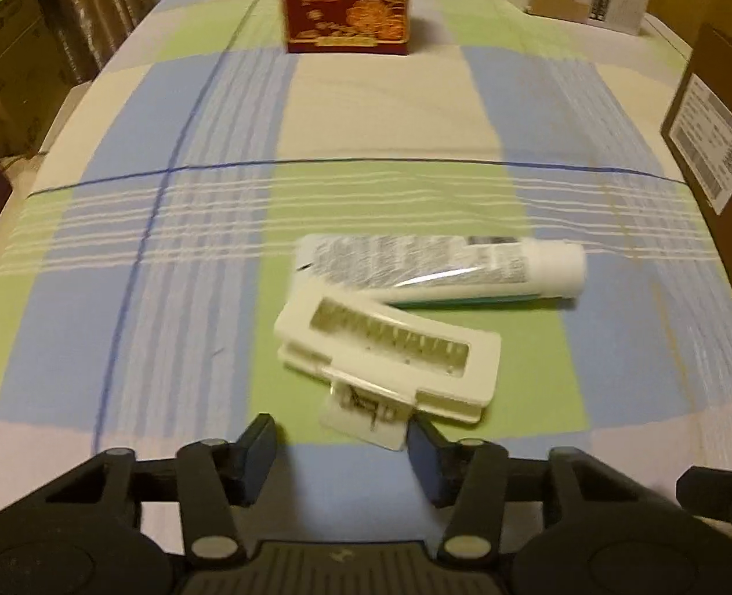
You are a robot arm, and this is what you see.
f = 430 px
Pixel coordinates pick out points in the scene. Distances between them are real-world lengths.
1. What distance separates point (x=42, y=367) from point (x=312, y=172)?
About 0.195 m
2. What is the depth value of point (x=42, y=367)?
About 0.184 m
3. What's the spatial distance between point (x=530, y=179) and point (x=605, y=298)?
About 0.093 m
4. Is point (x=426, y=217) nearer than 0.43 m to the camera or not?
Yes
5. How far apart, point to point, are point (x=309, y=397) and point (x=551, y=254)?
About 0.127 m
